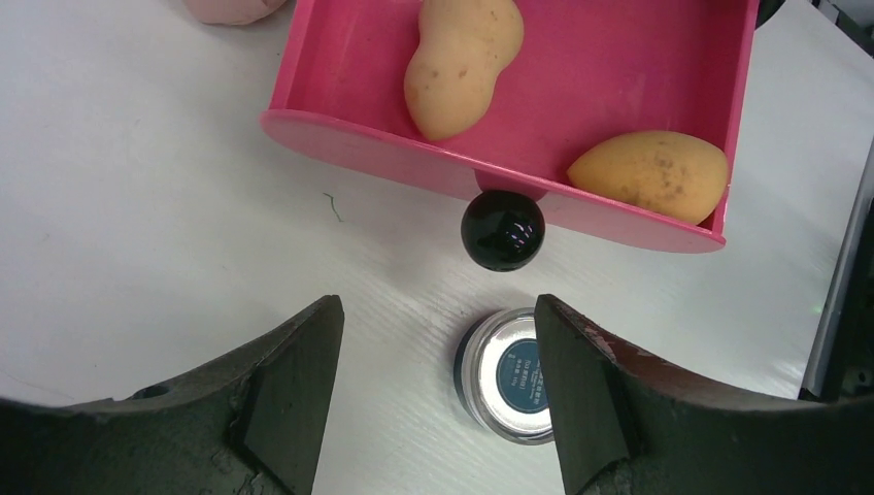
Quick check: if the gripper pushes 1.3 cm straight ahead, do the fingertips go beyond the shiny black knob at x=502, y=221? Answer in JSON. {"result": false}
Do the jaws appear to the right of the shiny black knob? Answer in JSON. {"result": false}
If the gripper moves right, does it get farther from the round silver compact? Answer in JSON. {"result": false}
